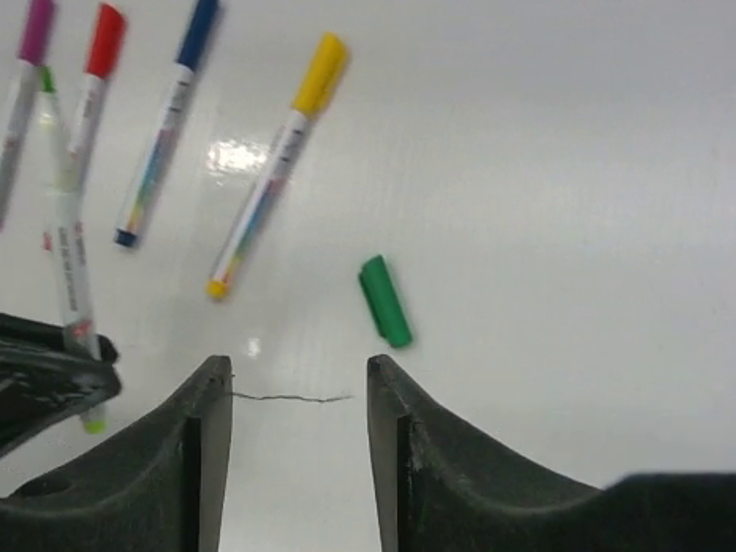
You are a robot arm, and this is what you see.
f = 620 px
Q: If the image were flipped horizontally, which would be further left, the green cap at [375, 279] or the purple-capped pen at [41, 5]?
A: the green cap
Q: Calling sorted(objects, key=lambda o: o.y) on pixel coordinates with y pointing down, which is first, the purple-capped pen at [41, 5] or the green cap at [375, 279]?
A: the purple-capped pen
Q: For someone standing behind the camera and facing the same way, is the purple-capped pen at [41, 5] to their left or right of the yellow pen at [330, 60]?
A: left
